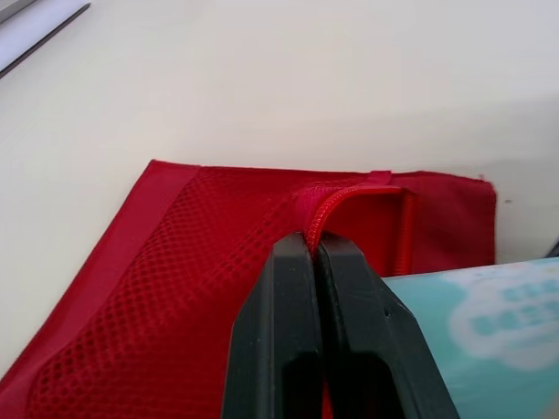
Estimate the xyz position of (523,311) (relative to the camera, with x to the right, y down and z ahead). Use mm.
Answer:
(59, 25, 86)

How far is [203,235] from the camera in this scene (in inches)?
6.55

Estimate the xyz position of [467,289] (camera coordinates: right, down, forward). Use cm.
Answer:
(4.9, 2.1, 9.3)

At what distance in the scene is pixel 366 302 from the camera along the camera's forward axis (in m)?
0.064

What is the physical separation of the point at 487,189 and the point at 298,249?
0.344ft

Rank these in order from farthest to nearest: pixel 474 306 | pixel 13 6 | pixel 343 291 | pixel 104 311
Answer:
1. pixel 13 6
2. pixel 104 311
3. pixel 474 306
4. pixel 343 291

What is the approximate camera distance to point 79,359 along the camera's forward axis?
139 mm

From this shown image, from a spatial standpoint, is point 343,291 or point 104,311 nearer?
point 343,291

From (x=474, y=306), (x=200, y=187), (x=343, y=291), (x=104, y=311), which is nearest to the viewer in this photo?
(x=343, y=291)

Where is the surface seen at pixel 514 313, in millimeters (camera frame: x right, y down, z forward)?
(57, 25, 87)

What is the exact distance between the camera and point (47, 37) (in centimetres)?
41.0

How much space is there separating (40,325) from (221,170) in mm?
114

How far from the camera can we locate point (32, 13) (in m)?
0.395

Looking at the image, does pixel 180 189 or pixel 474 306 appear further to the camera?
pixel 180 189

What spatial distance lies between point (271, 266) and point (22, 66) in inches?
18.38

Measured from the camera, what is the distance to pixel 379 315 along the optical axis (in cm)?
6.2

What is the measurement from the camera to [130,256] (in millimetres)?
172

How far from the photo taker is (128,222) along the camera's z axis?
193mm

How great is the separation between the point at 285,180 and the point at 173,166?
73 mm

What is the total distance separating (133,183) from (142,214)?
0.105 ft

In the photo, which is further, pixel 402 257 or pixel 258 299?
pixel 402 257

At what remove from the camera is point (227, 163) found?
0.214 meters

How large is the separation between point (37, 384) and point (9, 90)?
1.128ft
